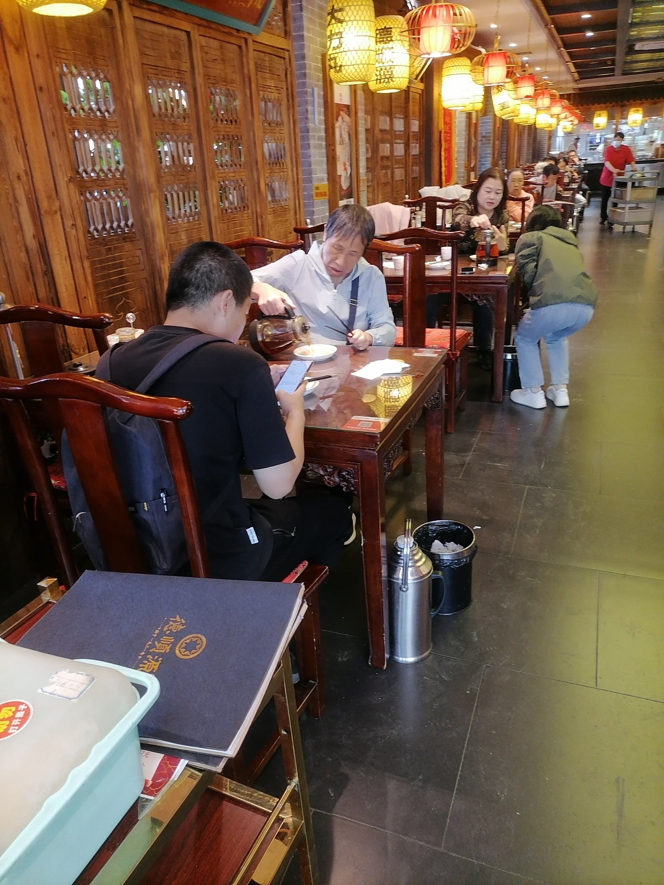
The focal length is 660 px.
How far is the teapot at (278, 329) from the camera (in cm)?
235.4
